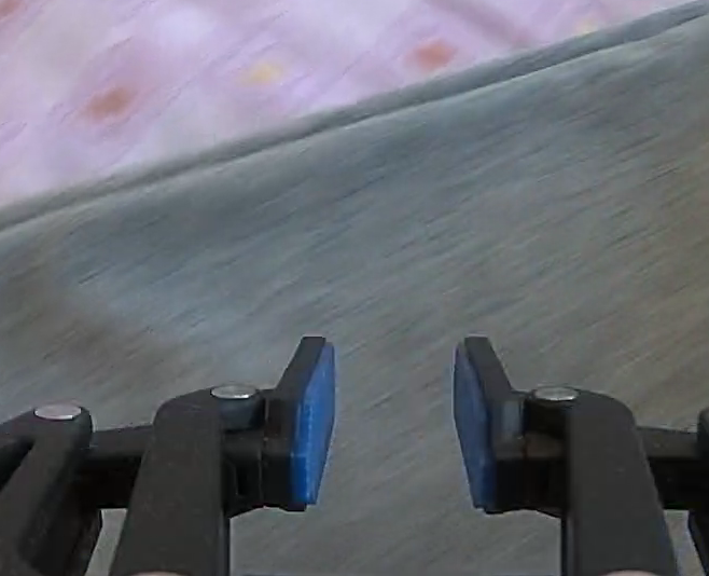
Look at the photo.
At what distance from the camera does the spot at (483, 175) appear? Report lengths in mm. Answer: 233 millimetres.
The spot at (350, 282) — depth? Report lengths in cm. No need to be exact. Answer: 23 centimetres.
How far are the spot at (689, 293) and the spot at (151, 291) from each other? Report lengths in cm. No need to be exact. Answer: 15 centimetres.
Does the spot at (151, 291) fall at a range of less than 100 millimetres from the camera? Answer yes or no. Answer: No.
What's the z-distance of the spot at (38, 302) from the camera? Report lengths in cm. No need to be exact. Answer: 23 centimetres.
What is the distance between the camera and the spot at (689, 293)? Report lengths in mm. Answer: 217 millimetres.
